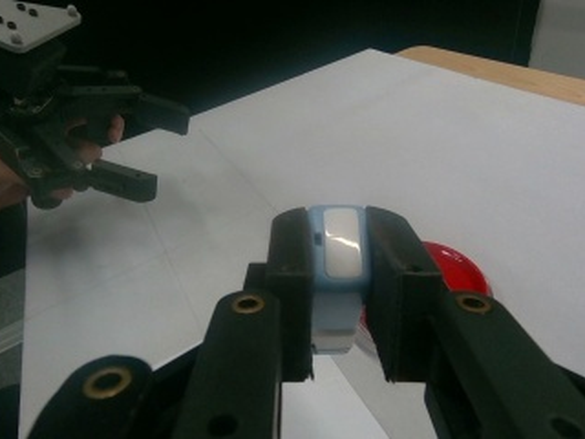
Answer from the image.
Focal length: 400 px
Order point (x=514, y=28) and the small pale blue-and-white block at (x=335, y=275) by distance to the camera: which is closest?
the small pale blue-and-white block at (x=335, y=275)
Tell me if point (x=565, y=149) is nearer to the camera than 45 cm.
yep
Need depth of point (x=489, y=41) from the camera.
114.2 cm
Find the real distance, not the image one, between point (x=573, y=85) and the small pale blue-and-white block at (x=335, y=275).
49.6 cm
Give me the depth of point (x=503, y=333).
6.1 cm
Depth to point (x=156, y=222), please.
35.0 cm
Could you estimate how far point (x=573, y=85) is from the camera?
44.0 cm
Depth of point (x=156, y=344) from the viewer?
24.7 cm
